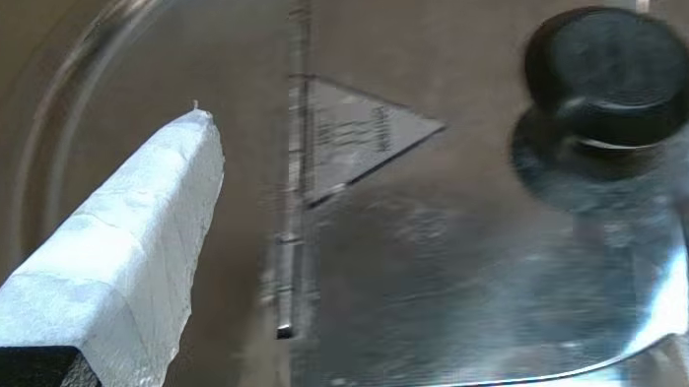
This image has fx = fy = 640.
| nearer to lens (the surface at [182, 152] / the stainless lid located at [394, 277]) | surface at [182, 152] |
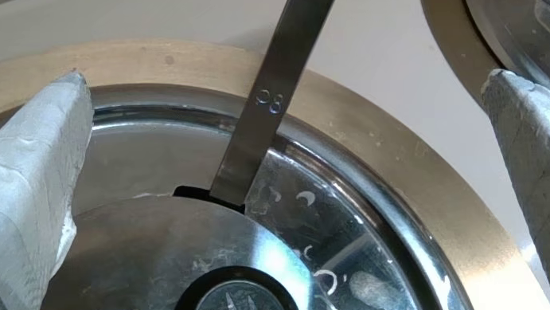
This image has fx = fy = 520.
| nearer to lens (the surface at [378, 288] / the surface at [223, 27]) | surface at [378, 288] |
